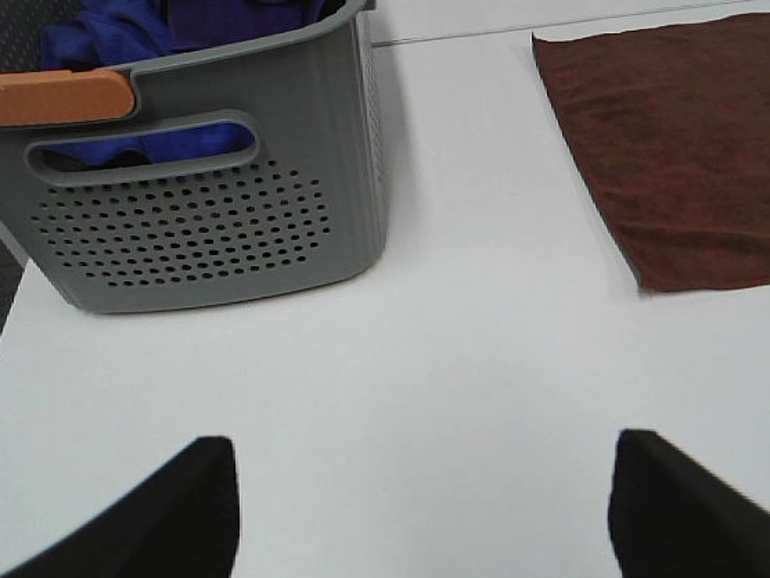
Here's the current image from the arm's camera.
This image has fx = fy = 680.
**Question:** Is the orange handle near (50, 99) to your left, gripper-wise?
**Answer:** Yes

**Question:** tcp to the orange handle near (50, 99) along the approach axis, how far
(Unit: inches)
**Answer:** About 9.3 inches

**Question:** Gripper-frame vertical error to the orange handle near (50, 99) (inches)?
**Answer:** 1.8 inches up

